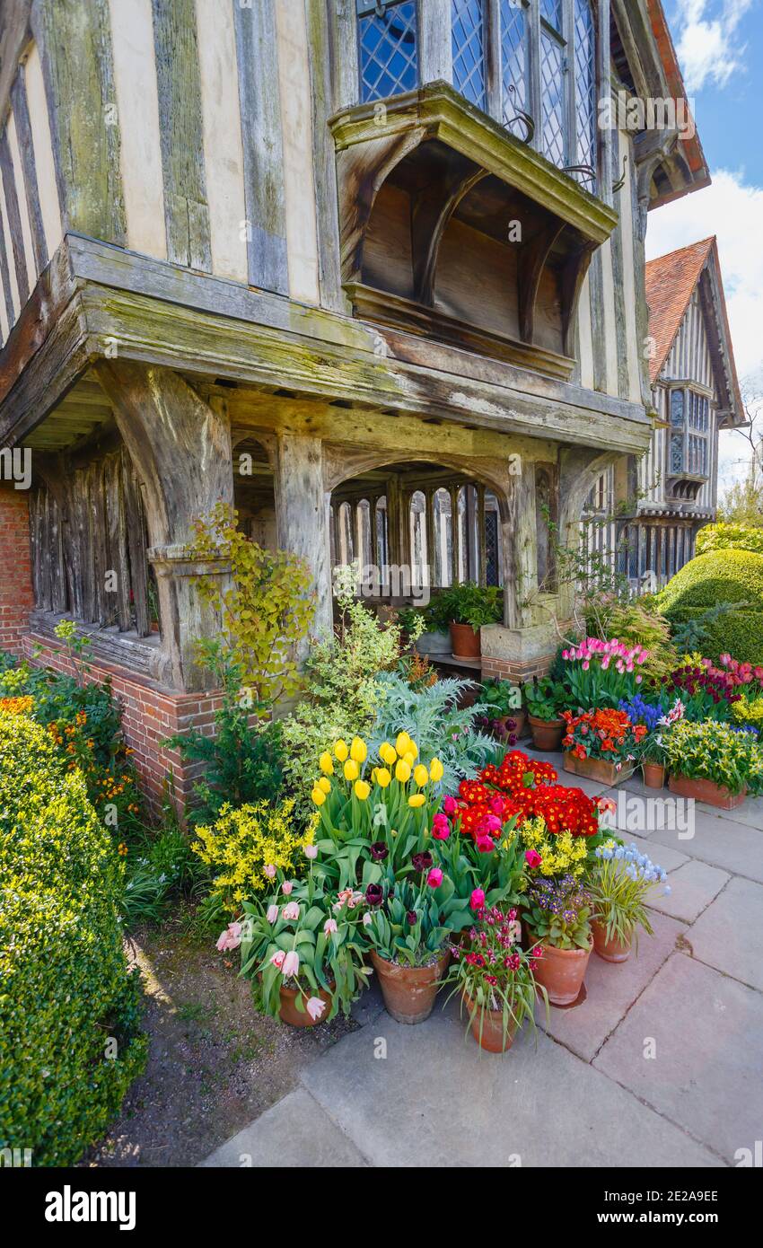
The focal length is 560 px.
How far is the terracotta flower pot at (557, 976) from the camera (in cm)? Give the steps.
Edges: (560, 948), (560, 1008)
Actual span ≈ 26.8 cm
Span in pixels = 1008 - 948 = 60 px
Distance from the camera = focal length · actual span / span in pixels = 560 · 26.8 / 60 = 250.1 cm
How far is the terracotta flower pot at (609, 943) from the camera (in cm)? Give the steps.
Edges: (591, 926), (631, 951)
Actual span ≈ 23.4 cm
Span in pixels = √((631 - 591)² + (951 - 926)²) = 47 px
Distance from the camera = focal length · actual span / span in pixels = 560 · 23.4 / 47 = 278.8 cm
